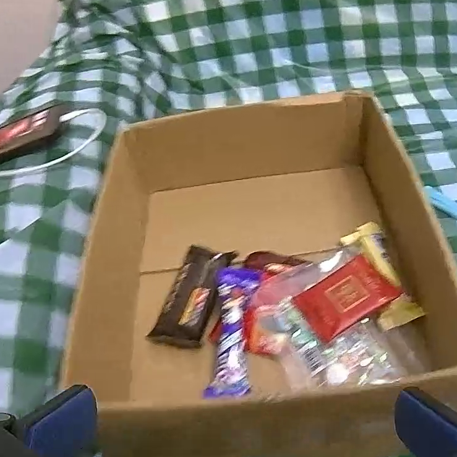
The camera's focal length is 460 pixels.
If air were blown at the phone from the outside inward toward the photo's middle, which way would the phone be pushed, left or right? Answer: right
Which direction, right or left as seen by the camera, moves the red packet at (348, 295) horizontally farther from the purple bar at (232, 342)? Answer: right
If you subtract the horizontal image position of the red packet at (348, 295) from that of the purple bar at (232, 342), measured from the left edge, is the result positive? Answer: no
To centre the phone in a zoomed-in view, which direction should the image itself be dragged, left or right? Answer: right
